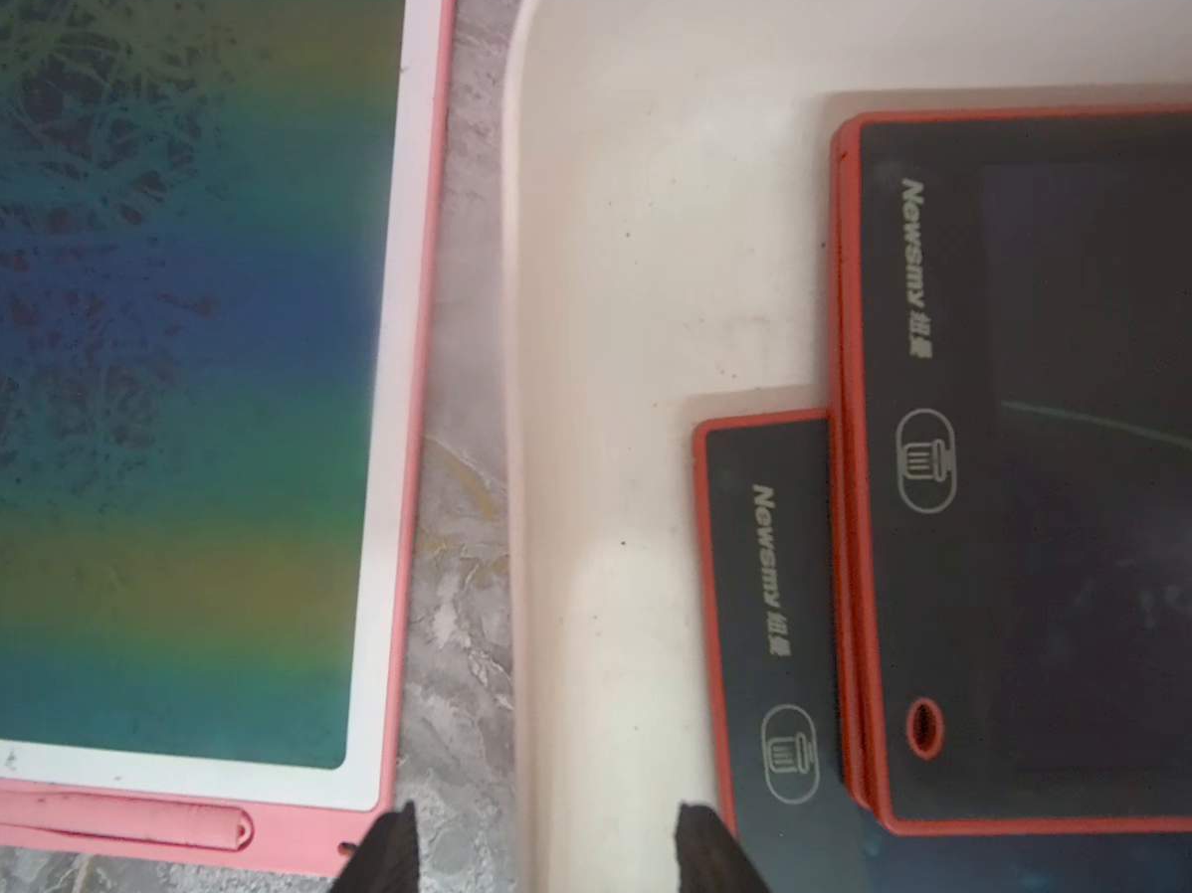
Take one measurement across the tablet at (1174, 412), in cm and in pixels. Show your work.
True span ~ 14.6 cm
Opposite edges: (1170, 109), (1180, 829)
Span in pixels = sqrt((1180 - 1170)**2 + (829 - 109)**2) = 720 px
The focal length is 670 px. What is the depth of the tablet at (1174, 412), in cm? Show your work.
Depth = focal length * true span / span in pixels = 670 * 14.6 / 720 = 13.6 cm
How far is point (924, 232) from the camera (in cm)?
14.5
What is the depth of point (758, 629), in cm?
15.3
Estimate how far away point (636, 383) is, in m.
0.165
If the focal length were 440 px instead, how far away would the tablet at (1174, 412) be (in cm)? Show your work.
Depth = focal length * true span / span in pixels = 440 * 14.6 / 720 = 8.9 cm
